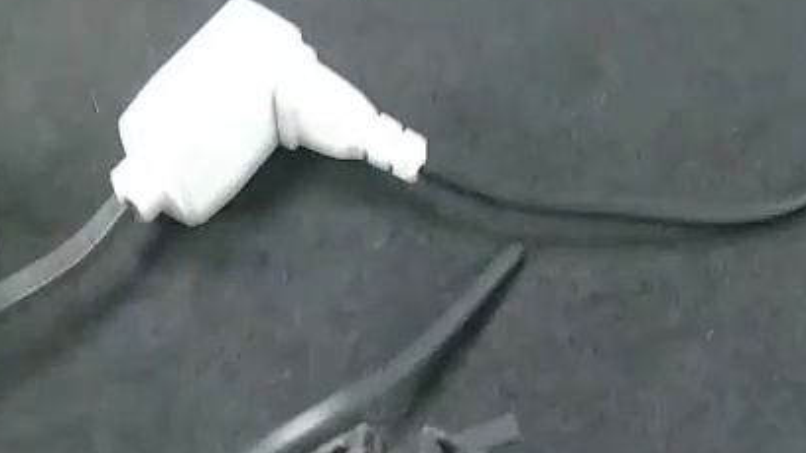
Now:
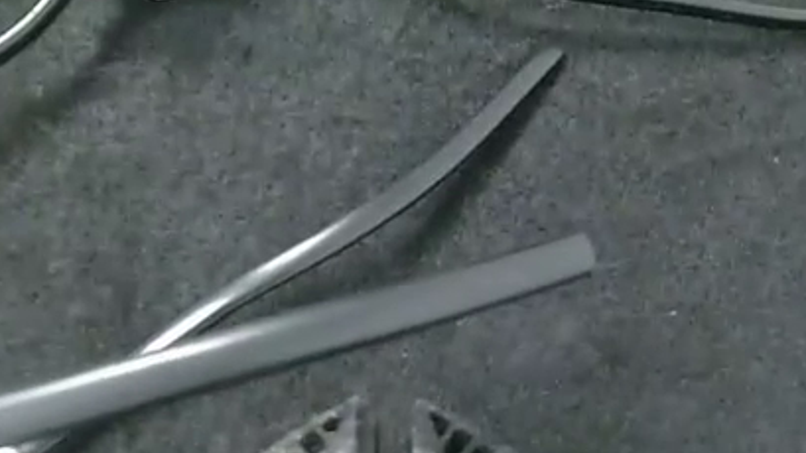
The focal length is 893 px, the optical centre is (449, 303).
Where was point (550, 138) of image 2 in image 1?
[517, 322]
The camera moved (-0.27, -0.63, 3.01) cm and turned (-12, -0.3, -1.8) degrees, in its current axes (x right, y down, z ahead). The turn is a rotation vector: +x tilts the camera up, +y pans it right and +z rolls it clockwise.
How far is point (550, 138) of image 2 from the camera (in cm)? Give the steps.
Same point in image 1: (517, 322)
Lens distortion: small
With the camera's turn undone = (517, 322) rotated by (12, 0.3, 1.8) degrees = (525, 135)
Parallax in x = 525 - 550 = -25 px
Pixels from centre = 525 - 449 = 76 px
Depth = (focal length × move right - pixels from centre × move ahead) / parallax = (893 × (-0.27) - 76 × 3.01) / (-25) = (-241.11 - 228.76) / (-25) = -469.87 / (-25) = 18.8 cm
